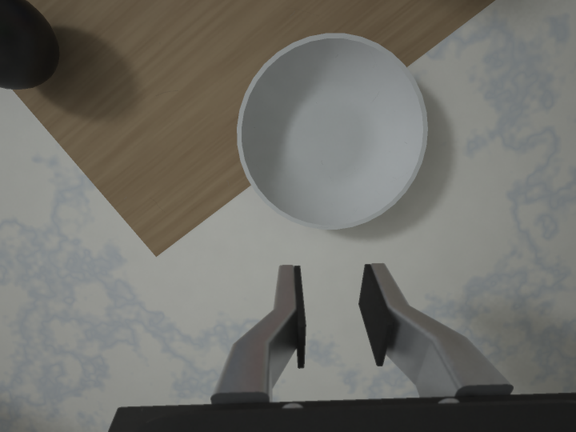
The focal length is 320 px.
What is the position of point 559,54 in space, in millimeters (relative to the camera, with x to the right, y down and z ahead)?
(190, -113, 224)

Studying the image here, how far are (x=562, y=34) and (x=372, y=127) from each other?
0.14 meters

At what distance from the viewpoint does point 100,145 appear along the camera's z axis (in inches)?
9.32

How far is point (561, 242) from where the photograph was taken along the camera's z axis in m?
0.25

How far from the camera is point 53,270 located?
10.08 inches

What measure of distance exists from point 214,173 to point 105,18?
12.7 centimetres

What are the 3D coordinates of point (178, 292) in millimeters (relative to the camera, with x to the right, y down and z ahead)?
(-89, 62, 259)

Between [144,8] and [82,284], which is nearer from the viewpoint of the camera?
[144,8]

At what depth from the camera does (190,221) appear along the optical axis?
0.813 ft

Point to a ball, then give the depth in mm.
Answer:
[26,46], 185 mm

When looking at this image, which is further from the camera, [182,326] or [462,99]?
[182,326]

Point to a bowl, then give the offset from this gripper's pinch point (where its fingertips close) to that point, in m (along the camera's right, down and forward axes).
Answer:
(332, 131), offset (0.016, -0.087, 0.108)

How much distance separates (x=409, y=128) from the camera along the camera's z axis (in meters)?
0.21

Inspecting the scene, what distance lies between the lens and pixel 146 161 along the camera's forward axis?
0.24 m

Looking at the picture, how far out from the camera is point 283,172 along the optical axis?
0.763ft

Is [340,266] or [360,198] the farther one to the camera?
[340,266]

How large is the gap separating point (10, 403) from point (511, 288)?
0.44 m

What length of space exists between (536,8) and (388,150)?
0.14 metres

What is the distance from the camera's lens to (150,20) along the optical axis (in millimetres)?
220
